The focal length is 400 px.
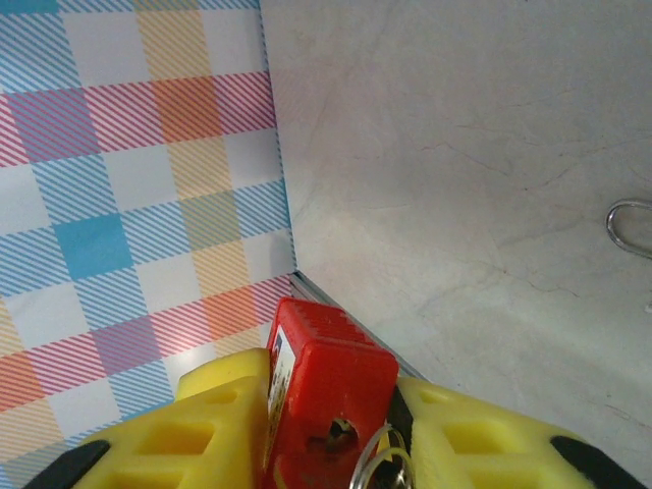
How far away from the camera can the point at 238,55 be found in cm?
60.4

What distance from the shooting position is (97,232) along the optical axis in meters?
0.584

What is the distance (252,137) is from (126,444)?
624 millimetres

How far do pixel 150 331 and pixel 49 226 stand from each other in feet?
0.724

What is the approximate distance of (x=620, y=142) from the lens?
7.49 inches

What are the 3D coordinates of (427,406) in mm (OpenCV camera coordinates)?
(20, 30, 74)

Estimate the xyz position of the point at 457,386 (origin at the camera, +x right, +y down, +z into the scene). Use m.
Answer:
(0.123, 0.126, 0.357)

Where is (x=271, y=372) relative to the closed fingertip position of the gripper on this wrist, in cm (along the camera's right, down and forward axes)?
(-1.4, -0.3, 0.9)

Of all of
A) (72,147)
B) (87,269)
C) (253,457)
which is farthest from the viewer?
(87,269)

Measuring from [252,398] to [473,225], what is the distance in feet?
0.828

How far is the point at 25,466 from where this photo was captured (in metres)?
0.631

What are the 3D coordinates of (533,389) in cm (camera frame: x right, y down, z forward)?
(14.9, 10.1, 27.8)

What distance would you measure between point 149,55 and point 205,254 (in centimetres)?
30.4

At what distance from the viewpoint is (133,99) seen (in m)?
0.559

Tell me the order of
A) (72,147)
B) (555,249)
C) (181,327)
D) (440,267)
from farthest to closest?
(181,327), (72,147), (440,267), (555,249)

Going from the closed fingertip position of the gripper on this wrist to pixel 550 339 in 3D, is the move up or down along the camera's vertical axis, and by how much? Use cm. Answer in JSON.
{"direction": "down", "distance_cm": 2.5}

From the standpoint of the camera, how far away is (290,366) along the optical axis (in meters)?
0.085

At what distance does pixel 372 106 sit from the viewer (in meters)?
0.369

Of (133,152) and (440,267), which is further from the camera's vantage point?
(133,152)

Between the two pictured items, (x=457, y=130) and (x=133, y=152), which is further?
(x=133, y=152)

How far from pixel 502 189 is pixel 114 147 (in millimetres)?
522

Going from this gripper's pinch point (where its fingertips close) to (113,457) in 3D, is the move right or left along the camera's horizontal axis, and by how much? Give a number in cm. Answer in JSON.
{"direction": "left", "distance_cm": 3.3}

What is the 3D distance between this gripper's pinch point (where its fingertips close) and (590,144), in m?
0.196

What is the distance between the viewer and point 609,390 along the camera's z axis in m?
0.227

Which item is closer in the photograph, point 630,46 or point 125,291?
point 630,46

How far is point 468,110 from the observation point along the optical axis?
0.886ft

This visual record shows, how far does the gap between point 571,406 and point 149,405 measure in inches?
26.00
